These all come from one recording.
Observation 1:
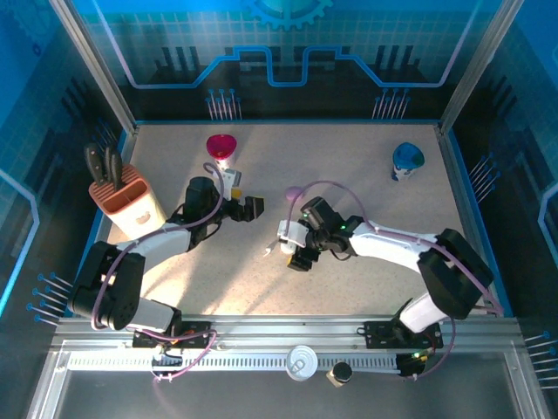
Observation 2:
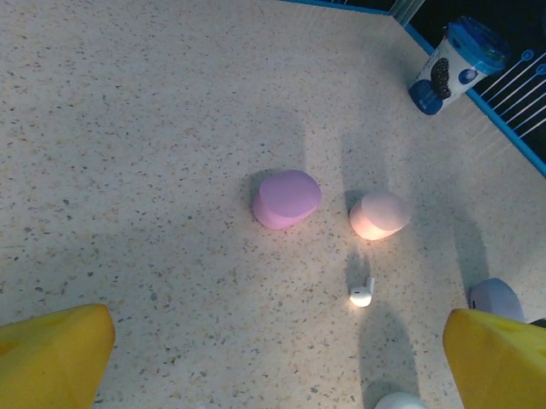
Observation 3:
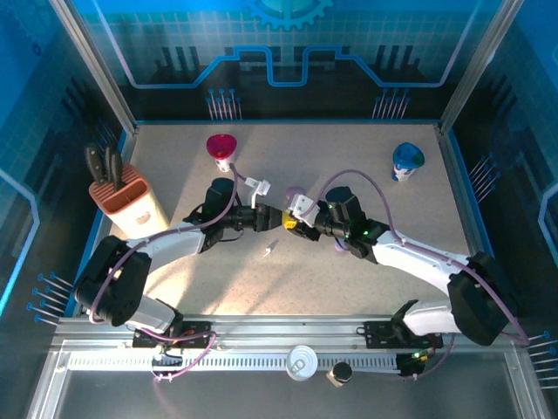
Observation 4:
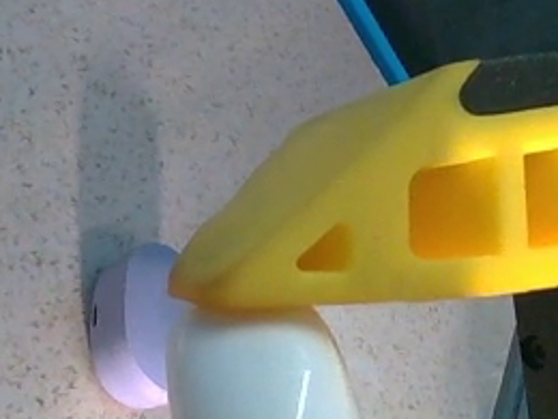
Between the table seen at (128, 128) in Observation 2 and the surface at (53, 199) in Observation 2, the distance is eight centimetres.
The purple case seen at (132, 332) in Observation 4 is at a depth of twenty-eight centimetres.
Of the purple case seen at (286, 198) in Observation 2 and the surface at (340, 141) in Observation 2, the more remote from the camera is the surface at (340, 141) in Observation 2.
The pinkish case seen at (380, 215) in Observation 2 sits twenty-nine centimetres from the camera.
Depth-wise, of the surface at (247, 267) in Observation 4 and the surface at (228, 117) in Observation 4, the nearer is the surface at (247, 267) in Observation 4.
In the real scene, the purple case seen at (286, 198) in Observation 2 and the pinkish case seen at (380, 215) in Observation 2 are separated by nine centimetres, point to point.
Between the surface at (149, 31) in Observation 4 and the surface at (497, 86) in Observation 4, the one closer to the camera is the surface at (497, 86) in Observation 4.
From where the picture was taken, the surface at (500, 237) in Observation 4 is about nine centimetres away.
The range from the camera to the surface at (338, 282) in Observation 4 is nine centimetres.
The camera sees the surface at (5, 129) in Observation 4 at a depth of thirty-one centimetres.
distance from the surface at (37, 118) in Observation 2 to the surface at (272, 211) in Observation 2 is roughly eighteen centimetres
